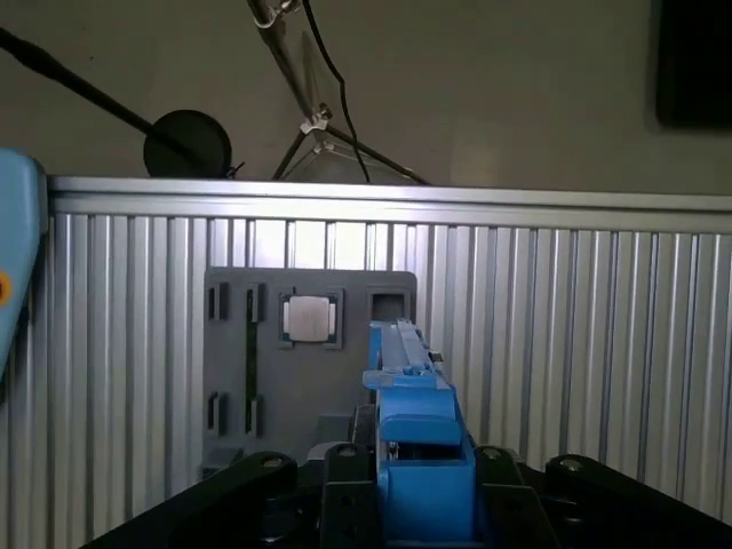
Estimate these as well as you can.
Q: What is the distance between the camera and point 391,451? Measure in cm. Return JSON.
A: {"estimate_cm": 11.7}
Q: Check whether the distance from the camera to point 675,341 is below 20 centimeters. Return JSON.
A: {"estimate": false}
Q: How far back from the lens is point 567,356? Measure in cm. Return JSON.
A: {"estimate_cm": 44.7}
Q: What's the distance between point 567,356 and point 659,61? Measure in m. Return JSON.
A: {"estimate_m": 1.205}
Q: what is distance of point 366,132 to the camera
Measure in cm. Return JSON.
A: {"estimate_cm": 122.1}
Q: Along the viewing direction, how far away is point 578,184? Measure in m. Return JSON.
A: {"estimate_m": 1.231}
